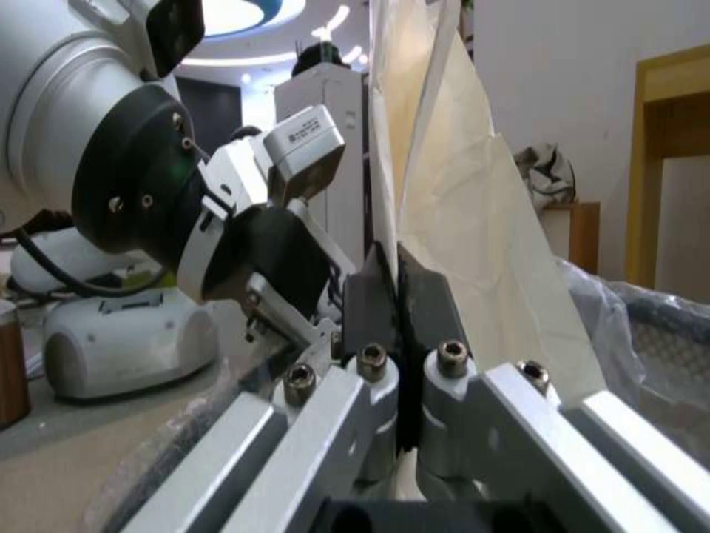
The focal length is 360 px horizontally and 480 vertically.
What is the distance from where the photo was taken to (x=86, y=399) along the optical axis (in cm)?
123.8

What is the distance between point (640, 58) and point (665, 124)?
0.382m

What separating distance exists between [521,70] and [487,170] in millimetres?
2140

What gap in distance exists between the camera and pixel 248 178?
0.198 metres

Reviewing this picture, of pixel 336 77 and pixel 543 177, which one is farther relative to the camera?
pixel 336 77

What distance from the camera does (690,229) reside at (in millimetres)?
1486

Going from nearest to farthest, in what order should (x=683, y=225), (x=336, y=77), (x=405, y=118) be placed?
(x=405, y=118), (x=683, y=225), (x=336, y=77)

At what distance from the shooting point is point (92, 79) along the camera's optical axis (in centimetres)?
19.0

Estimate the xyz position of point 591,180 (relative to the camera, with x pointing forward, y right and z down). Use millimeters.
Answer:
(1769, 1141, -330)

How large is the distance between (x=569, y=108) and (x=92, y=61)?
2.102m

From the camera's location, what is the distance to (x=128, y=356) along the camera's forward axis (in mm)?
1191

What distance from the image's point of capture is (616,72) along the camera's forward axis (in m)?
1.670

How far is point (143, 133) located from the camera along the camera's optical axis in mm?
191

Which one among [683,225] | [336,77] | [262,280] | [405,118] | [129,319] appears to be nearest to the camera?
[405,118]

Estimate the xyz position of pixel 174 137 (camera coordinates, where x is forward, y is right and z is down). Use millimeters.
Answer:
(201, -103, -56)

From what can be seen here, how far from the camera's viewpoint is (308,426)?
7.0 cm

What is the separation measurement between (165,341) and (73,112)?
1.206 m

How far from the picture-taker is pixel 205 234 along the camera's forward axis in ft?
0.615

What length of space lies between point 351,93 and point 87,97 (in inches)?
81.30

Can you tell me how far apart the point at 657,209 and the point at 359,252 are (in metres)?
1.416

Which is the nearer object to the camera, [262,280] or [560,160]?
[262,280]

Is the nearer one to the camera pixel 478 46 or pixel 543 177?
pixel 543 177

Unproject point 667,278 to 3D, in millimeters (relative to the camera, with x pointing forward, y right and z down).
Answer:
(1544, 1319, 27)
